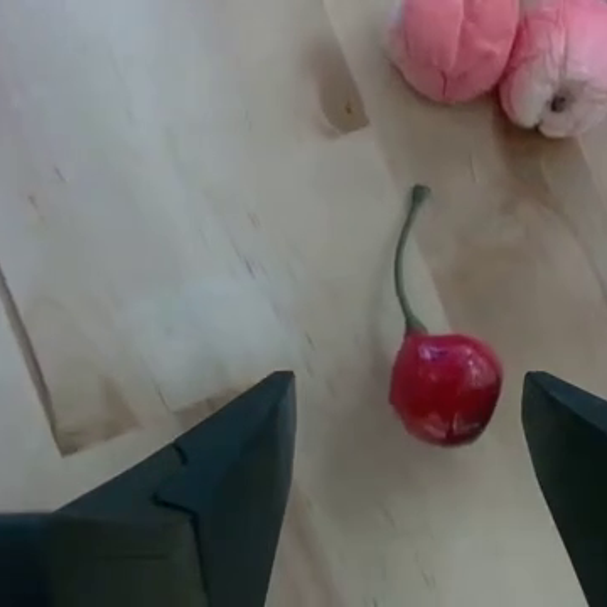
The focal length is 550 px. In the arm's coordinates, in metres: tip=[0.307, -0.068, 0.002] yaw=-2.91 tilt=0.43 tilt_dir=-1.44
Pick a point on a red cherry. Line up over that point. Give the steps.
Red cherry: at (445, 388)
Going straight down, the gripper lands at: (427, 396)
Offset right in the image ≈ 0.001 m
Offset up in the image ≈ 0.002 m
Image right, in the arm's axes = (cos(yaw), sin(yaw)) = (cos(-2.91), sin(-2.91)) = (-0.973, -0.230)
Image up, in the arm's axes = (-sin(yaw), cos(yaw)) = (0.230, -0.973)
Move = offset right * image right + offset up * image up = 0.001 * (-0.973, -0.230) + 0.002 * (0.230, -0.973) = (-0.001, -0.002) m
Target = tip + move = (0.307, -0.068) + (-0.001, -0.002) = (0.306, -0.070) m
Length of the move = sqrt((-0.001)^2 + (-0.002)^2) = 0.002 m
Lined up before the move (within 0.02 m)? 0.002 < 0.02, so yes
